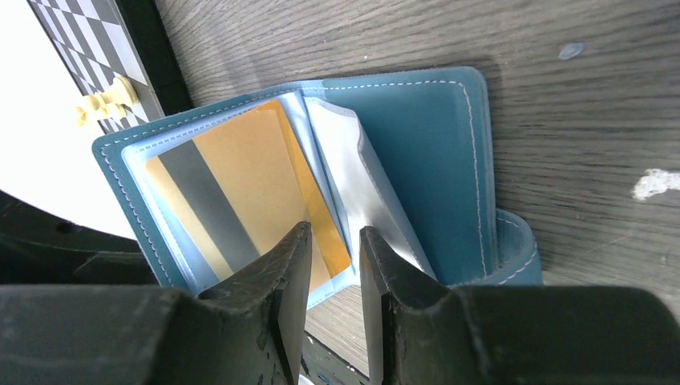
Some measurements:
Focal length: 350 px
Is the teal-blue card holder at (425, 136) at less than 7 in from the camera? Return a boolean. true
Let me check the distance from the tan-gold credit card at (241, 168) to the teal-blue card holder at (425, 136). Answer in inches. around 2.8 in
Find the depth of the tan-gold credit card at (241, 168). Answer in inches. around 5.3 in
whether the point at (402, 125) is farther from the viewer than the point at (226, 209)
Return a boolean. false
